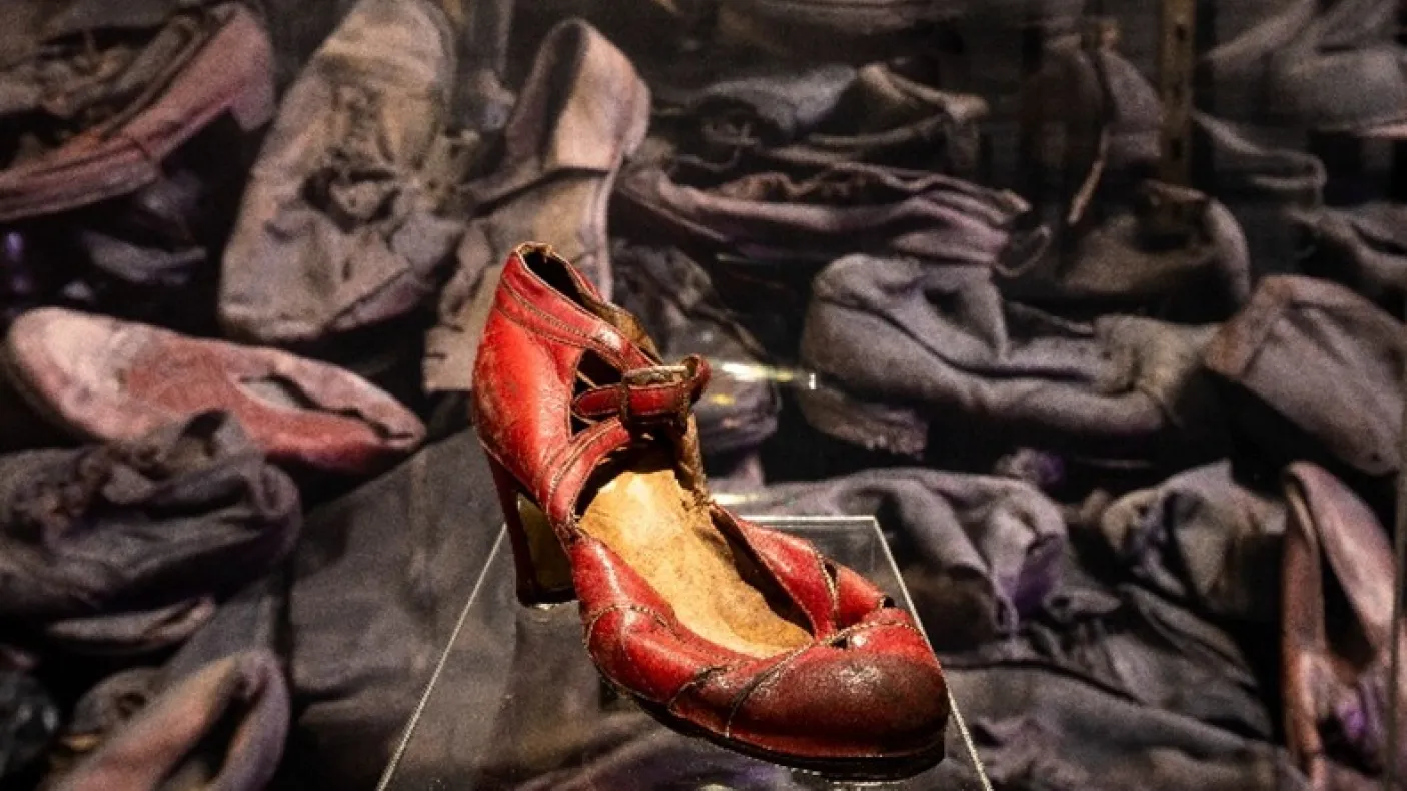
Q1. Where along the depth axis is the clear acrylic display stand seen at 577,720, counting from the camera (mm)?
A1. 559 mm

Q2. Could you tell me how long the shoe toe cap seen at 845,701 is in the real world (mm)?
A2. 63 mm

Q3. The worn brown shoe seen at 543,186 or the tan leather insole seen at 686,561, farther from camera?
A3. the worn brown shoe

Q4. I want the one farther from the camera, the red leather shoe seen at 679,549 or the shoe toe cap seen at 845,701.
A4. the red leather shoe

